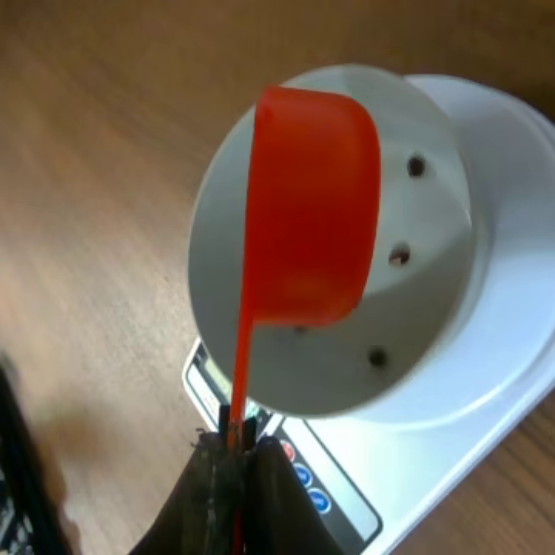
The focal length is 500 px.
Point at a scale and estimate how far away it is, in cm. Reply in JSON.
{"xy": [392, 392], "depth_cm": 14.2}
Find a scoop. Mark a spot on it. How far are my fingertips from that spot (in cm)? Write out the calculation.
Where the fingertips would meet: pixel (247, 460), depth ≈ 9.5 cm
Scoop: pixel (312, 191), depth ≈ 9.9 cm
Ahead = object depth - fingertip depth = 9.9 - 9.5 = 0.4 cm
Right of the fingertips ≈ 1.3 cm
Down from the fingertips ≈ -5.2 cm
Total distance = √(ahead² + right² + down²) = √(0.4² + 1.3² + (-5.2)²) = 5.4 cm
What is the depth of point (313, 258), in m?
0.100
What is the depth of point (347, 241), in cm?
10.1
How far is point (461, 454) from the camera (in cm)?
18.9
